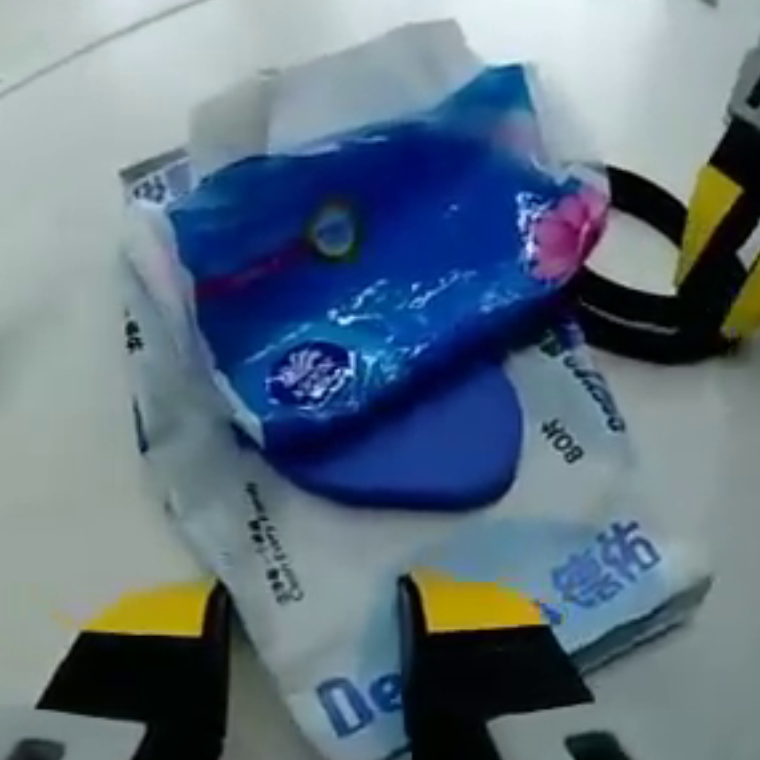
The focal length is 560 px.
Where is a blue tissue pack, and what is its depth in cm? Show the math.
Pixel: (362, 261)
Opposite edges: (352, 130), (442, 375)
Size in pixels = sqrt((442 - 352)^2 + (375 - 130)^2) = 261 px
Physical size: about 7.3 cm
Depth = focal length * physical size / size in pixels = 560 * 7.3 / 261 = 15.7 cm
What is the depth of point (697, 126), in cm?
26.4
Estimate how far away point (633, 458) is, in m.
0.137
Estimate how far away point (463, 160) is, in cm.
16.0
